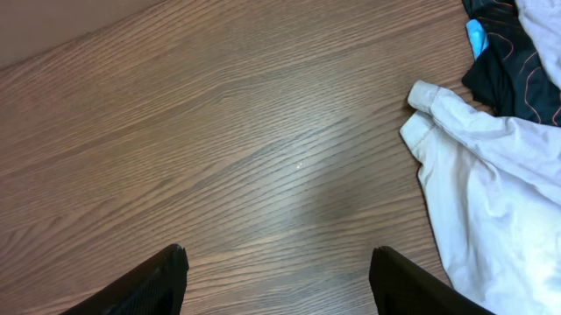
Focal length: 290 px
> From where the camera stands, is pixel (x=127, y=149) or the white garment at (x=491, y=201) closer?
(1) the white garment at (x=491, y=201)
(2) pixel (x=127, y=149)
1
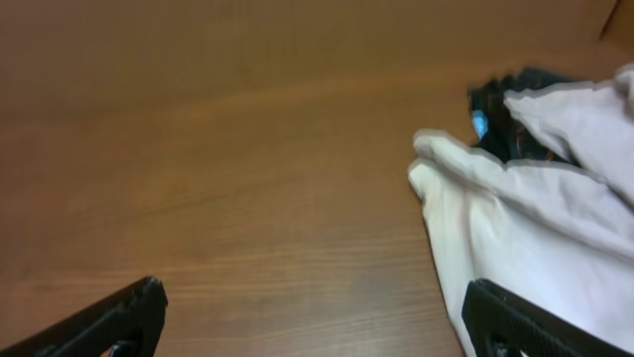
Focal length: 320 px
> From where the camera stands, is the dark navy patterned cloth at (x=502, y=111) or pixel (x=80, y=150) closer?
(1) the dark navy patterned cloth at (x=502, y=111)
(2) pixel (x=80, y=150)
1
